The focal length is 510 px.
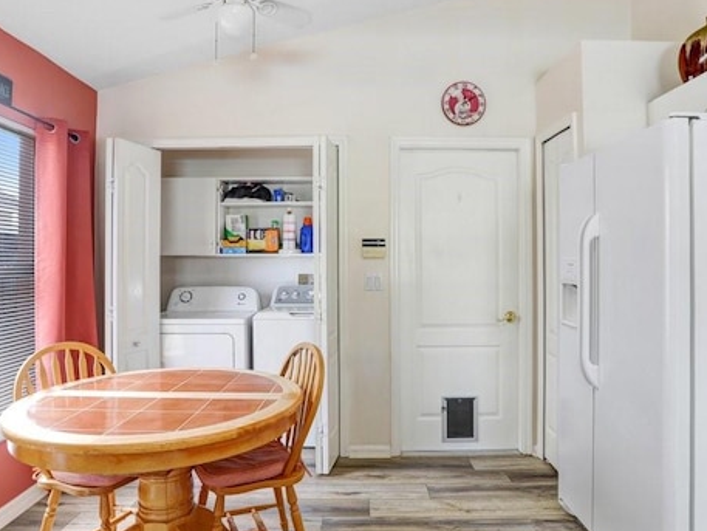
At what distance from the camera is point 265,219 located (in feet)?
12.7

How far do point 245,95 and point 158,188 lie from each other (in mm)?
830

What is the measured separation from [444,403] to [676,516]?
1.79 m

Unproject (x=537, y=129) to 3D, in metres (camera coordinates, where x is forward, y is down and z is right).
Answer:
(3.22, -0.86, 1.17)

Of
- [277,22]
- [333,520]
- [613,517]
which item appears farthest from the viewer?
[277,22]

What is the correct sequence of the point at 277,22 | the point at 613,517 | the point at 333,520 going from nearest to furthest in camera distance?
1. the point at 613,517
2. the point at 333,520
3. the point at 277,22

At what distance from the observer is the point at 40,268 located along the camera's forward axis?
270cm

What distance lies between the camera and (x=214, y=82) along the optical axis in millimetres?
3338

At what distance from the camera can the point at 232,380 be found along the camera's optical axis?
2.26m

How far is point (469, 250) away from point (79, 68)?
8.53 ft

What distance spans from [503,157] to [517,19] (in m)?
0.88

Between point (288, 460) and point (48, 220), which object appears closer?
point (288, 460)

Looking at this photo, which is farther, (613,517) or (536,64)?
(536,64)

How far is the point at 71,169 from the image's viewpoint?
295 cm

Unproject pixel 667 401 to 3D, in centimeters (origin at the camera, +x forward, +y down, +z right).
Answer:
(162, 43, 100)

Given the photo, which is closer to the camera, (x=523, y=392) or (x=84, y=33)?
(x=84, y=33)

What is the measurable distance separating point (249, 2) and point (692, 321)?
209cm

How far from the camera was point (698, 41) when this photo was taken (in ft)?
7.14

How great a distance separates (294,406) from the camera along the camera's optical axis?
6.13ft

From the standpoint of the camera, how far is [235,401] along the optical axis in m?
1.92

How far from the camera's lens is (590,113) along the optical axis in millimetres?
2600

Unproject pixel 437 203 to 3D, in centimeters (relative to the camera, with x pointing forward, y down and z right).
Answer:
(331, -40, 54)

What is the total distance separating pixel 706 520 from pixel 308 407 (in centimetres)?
140
